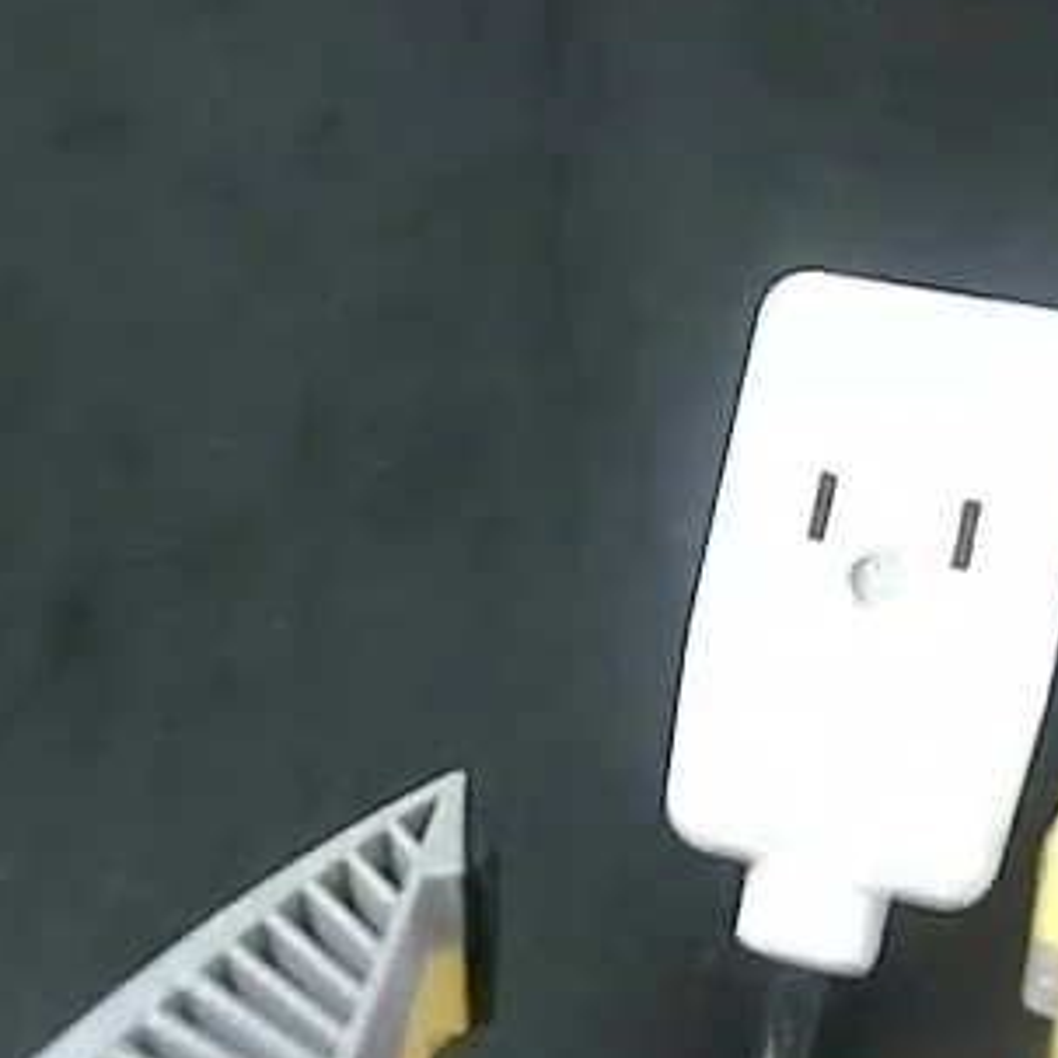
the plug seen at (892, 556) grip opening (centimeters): 2.9
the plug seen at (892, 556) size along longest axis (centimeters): 5.7
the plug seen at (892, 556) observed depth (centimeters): 13.0
